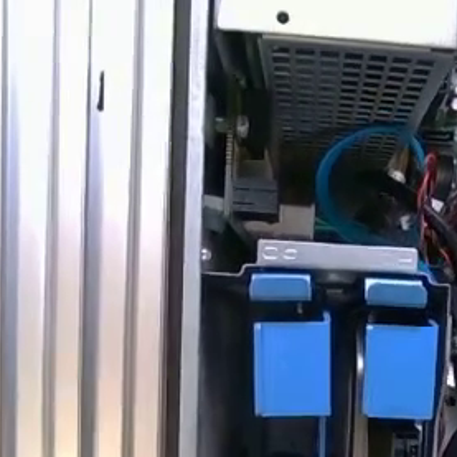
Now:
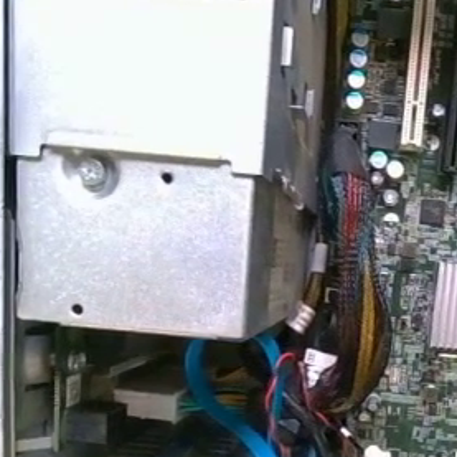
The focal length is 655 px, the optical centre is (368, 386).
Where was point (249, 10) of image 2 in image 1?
out of view
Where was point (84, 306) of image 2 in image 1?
[290, 14]
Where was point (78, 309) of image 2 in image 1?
[283, 17]
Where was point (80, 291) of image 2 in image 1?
out of view
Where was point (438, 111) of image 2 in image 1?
out of view
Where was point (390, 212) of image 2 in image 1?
out of view
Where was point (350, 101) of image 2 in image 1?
out of view
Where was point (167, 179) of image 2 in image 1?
out of view
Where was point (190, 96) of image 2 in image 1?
out of view
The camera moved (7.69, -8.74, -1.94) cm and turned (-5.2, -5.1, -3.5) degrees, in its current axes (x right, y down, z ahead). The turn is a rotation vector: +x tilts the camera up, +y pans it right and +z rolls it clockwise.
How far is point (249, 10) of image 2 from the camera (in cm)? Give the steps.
Same point in image 1: out of view, so can't triangulate
Estimated depth ≈ 16.1 cm
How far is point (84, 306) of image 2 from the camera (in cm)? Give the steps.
Same point in image 1: (290, 14)
Lens distortion: too large to triangulate
Estimated depth ≈ 17.4 cm
